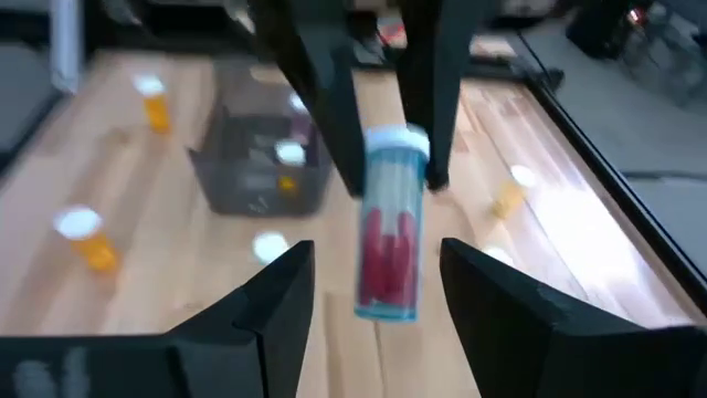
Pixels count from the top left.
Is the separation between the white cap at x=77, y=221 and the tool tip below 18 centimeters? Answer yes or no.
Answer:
no
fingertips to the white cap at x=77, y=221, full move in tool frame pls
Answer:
22.4 centimeters to the left; 6.0 centimeters down; 15.6 centimeters forward
